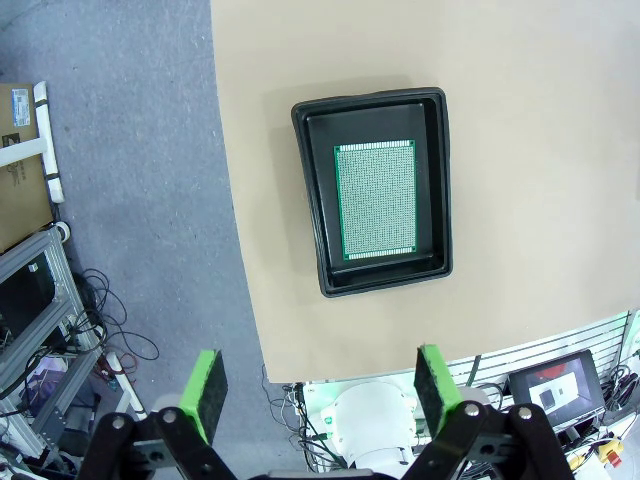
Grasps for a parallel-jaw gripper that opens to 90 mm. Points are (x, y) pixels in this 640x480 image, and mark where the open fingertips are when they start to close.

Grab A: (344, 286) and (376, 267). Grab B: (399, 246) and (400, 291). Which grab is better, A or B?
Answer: B

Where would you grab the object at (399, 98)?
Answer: [[289, 220], [342, 221]]

